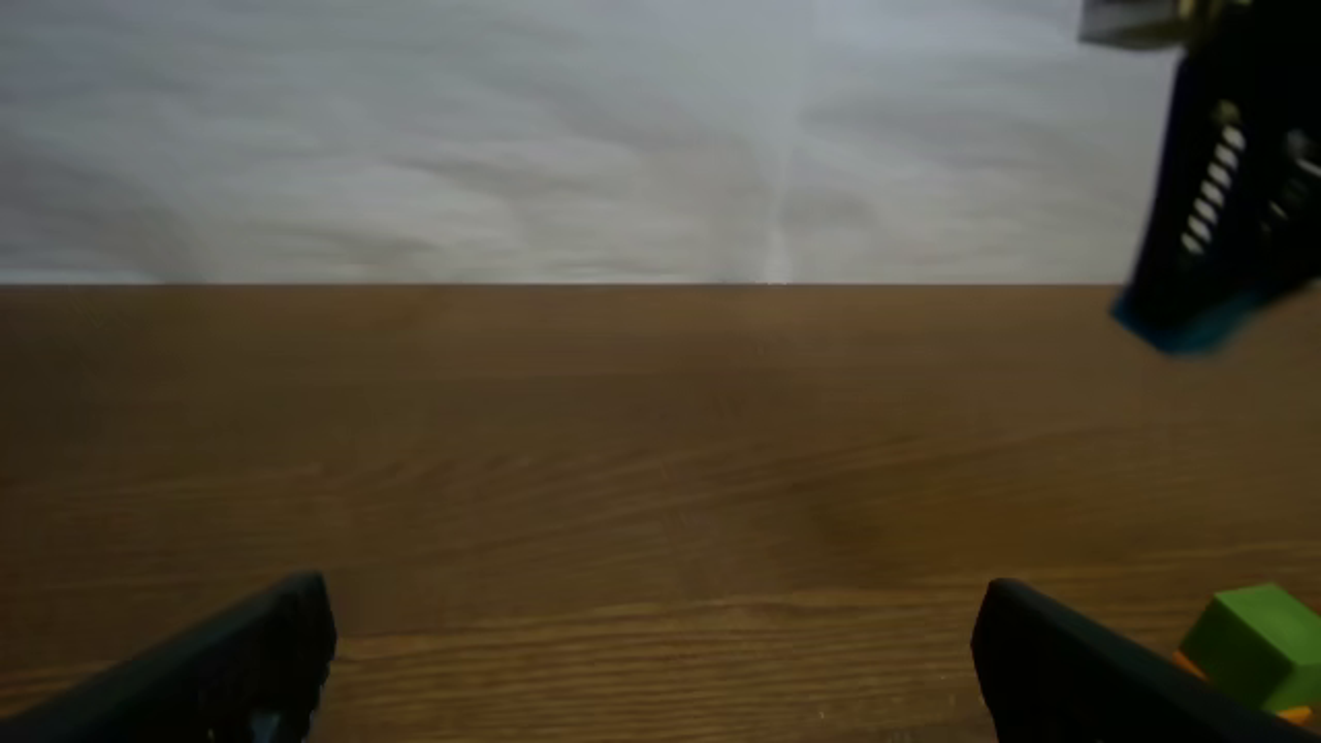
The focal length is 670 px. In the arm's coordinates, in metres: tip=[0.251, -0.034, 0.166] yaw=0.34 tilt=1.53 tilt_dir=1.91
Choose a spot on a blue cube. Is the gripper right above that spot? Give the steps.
Blue cube: pixel (1183, 320)
Going straight down, the gripper lands: below the picture
Error right in the picture ≈ 0.162 m
Error up in the picture ≈ 0.136 m
Picture right, in the arm's axes = (cos(yaw), sin(yaw)) = (cos(0.34), sin(0.34)) = (0.943, 0.333)
Picture up, in the arm's axes = (-sin(yaw), cos(yaw)) = (-0.333, 0.943)
Move = error right * picture right + error up * picture up = 0.162 * (0.943, 0.333) + 0.136 * (-0.333, 0.943) = (0.107, 0.182) m
Goal = tip + move = (0.251, -0.034) + (0.107, 0.182) = (0.358, 0.148) m
Distance to move = sqrt(0.107^2 + 0.182^2) = 0.211 m
Lined up (within 0.02 m)? 0.211 >= 0.02, so no
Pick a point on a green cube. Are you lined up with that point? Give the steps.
Green cube: pixel (1260, 634)
Going straight down, the gripper lands: below the picture
Error right in the picture ≈ 0.199 m
Error up in the picture ≈ 0.093 m
Picture right, in the arm's axes = (cos(yaw), sin(yaw)) = (cos(0.34), sin(0.34)) = (0.943, 0.333)
Picture up, in the arm's axes = (-sin(yaw), cos(yaw)) = (-0.333, 0.943)
Move = error right * picture right + error up * picture up = 0.199 * (0.943, 0.333) + 0.093 * (-0.333, 0.943) = (0.157, 0.154) m
Goal = tip + move = (0.251, -0.034) + (0.157, 0.154) = (0.408, 0.120) m
Distance to move = sqrt(0.157^2 + 0.154^2) = 0.220 m
Lined up (within 0.02 m)? 0.220 >= 0.02, so no
